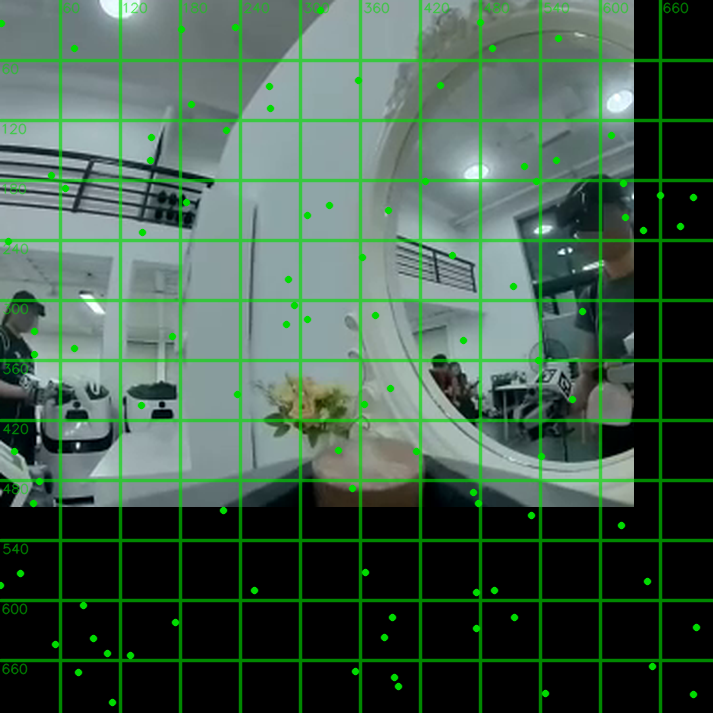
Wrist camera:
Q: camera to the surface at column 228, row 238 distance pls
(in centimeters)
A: Approx. 127.3 cm
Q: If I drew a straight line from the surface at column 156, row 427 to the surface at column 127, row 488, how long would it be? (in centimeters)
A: Approx. 127.9 cm
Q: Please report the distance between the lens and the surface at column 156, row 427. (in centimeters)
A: Approx. 177.6 cm
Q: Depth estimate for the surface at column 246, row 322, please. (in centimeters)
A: Approx. 116.5 cm
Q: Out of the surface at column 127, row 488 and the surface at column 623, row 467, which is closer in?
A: The surface at column 623, row 467
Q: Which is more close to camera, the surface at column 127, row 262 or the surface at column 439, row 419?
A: The surface at column 439, row 419
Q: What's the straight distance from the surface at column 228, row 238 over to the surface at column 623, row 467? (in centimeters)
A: Approx. 134.1 cm
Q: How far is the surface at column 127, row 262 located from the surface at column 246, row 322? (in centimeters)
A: Approx. 242.5 cm
